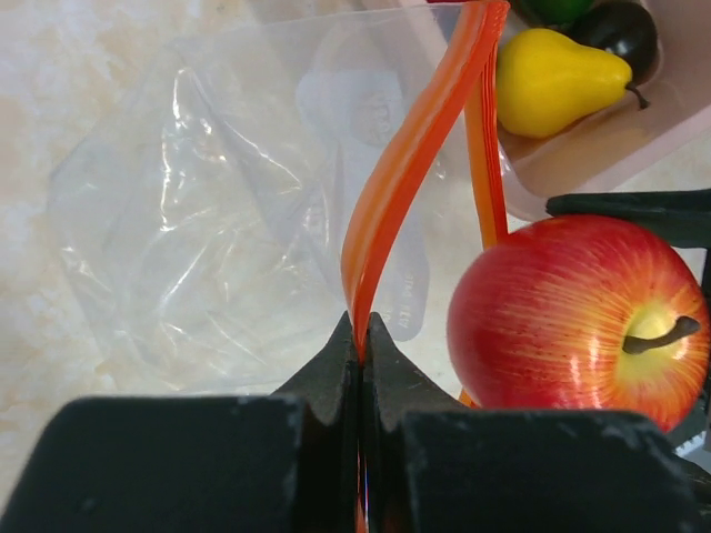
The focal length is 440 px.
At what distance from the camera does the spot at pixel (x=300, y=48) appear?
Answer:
From the lens, the spot at pixel (x=300, y=48) is about 334 mm away.
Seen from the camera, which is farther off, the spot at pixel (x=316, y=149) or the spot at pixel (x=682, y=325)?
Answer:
For the spot at pixel (x=316, y=149) versus the spot at pixel (x=682, y=325), the deeper object is the spot at pixel (x=316, y=149).
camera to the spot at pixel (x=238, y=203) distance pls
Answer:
The distance between the lens and the spot at pixel (x=238, y=203) is 350 mm.
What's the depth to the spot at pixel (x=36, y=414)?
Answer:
The photo places the spot at pixel (x=36, y=414) at a depth of 361 mm.
